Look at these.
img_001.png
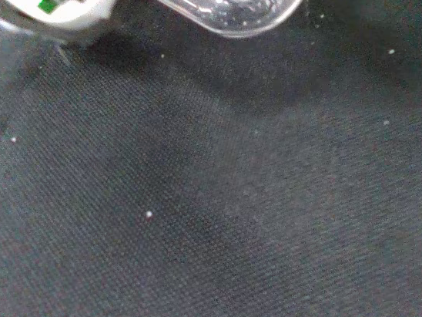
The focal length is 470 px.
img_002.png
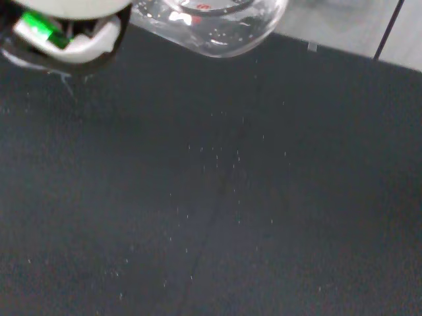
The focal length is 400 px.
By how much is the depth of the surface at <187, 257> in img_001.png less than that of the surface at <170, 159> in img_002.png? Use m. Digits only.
0.370
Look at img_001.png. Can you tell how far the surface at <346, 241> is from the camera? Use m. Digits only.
0.092
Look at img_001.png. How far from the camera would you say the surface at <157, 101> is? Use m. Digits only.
0.109
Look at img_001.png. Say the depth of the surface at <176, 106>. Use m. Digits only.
0.109
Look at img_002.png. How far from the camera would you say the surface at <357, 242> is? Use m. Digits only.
0.413
